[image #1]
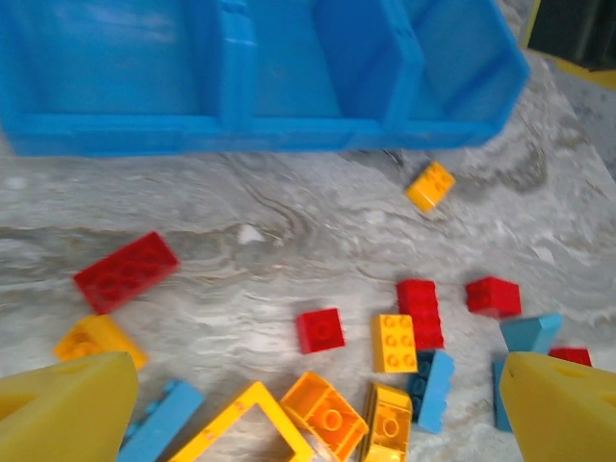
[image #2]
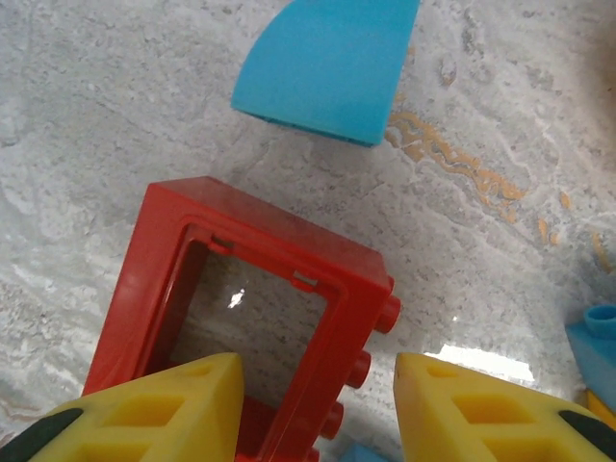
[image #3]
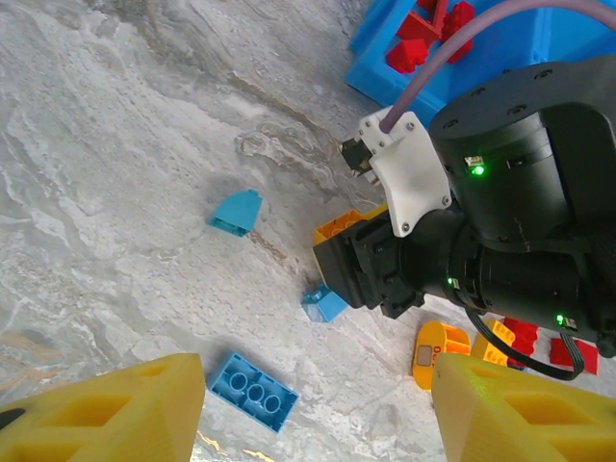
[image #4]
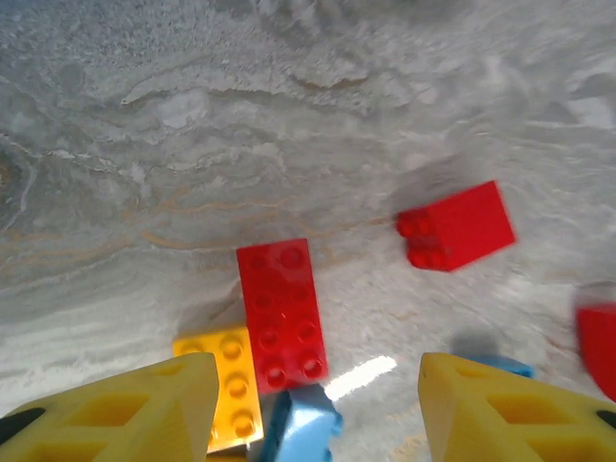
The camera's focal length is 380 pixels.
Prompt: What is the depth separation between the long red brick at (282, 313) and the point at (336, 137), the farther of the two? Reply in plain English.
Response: Along the depth axis, the point at (336, 137) lies beyond the long red brick at (282, 313) by 0.028 metres.

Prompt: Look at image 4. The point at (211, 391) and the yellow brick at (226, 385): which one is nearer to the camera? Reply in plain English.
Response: Checking the point at (211, 391) against the yellow brick at (226, 385), the one with less depth is the point at (211, 391).

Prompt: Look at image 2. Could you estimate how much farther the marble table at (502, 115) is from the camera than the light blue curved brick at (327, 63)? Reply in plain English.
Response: From the camera, the marble table at (502, 115) is more distant than the light blue curved brick at (327, 63) by 0.027 metres.

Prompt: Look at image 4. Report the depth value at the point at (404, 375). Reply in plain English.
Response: The point at (404, 375) appears at a camera distance of 0.194 metres.

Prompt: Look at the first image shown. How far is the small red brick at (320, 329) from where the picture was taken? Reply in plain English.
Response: The camera is separated from the small red brick at (320, 329) by 0.301 metres.

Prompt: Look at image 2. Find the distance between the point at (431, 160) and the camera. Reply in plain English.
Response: The distance between the lens and the point at (431, 160) is 0.104 metres.

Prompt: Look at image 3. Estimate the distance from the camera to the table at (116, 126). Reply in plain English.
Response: The z-distance from the camera to the table at (116, 126) is 0.291 metres.

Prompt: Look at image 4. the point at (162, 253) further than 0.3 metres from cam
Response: No.

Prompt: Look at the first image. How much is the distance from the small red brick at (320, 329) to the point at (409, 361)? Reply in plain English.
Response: The direct distance between the small red brick at (320, 329) and the point at (409, 361) works out to 0.083 metres.

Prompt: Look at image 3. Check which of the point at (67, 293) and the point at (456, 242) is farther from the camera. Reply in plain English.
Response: Between the point at (67, 293) and the point at (456, 242), the greater distance from the camera belongs to the point at (67, 293).

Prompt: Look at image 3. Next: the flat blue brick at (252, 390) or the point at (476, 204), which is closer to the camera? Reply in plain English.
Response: Of the flat blue brick at (252, 390) and the point at (476, 204), the lower depth value goes to the point at (476, 204).

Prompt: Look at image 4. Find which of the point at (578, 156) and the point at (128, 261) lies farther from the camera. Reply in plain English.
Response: Of the point at (578, 156) and the point at (128, 261), the one farther from the camera is the point at (578, 156).

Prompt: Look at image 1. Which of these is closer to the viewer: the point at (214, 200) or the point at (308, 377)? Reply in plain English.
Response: Of the point at (214, 200) and the point at (308, 377), the camera is closer to the point at (308, 377).

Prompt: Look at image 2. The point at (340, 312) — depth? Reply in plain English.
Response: The depth at the point at (340, 312) is 0.083 metres.

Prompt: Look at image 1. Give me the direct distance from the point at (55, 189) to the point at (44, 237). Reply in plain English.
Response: The 3D distance between the point at (55, 189) and the point at (44, 237) comes to 0.040 metres.

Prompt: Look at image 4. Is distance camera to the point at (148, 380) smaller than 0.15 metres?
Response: Yes.

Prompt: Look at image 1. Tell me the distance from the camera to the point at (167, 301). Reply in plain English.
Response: The point at (167, 301) is at a depth of 0.288 metres.

